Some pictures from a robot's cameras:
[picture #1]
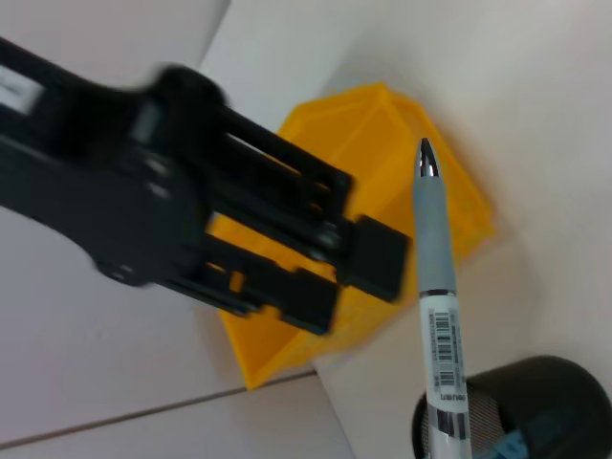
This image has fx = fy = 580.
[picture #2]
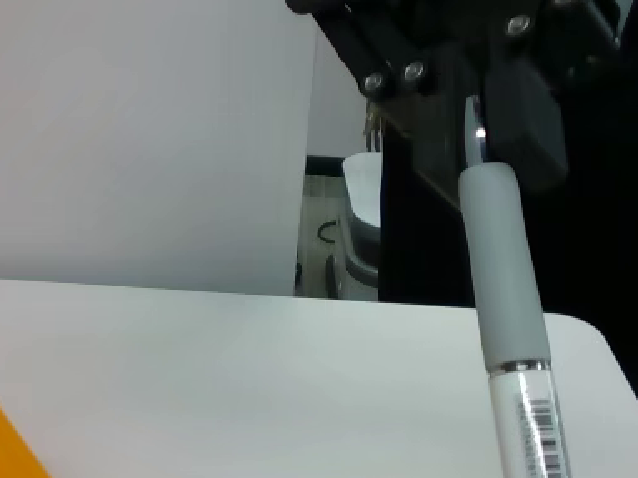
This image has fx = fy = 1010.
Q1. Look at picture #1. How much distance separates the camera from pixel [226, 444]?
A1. 48.8 cm

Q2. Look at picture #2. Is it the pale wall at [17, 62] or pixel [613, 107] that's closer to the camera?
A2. The pale wall at [17, 62]

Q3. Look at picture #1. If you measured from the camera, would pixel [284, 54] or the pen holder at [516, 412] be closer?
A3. The pen holder at [516, 412]

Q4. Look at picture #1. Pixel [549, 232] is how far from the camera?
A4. 40.1 cm

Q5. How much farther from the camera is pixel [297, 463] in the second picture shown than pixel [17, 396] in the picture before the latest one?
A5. 12.6 cm

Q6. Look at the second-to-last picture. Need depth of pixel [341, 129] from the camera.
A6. 44.7 cm

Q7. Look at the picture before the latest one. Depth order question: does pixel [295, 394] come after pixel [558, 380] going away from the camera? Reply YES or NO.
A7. YES

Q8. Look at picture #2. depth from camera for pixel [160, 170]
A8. 70.8 cm

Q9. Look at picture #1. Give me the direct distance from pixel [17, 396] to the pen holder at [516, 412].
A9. 34.1 cm

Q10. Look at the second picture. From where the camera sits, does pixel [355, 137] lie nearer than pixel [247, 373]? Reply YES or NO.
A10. NO

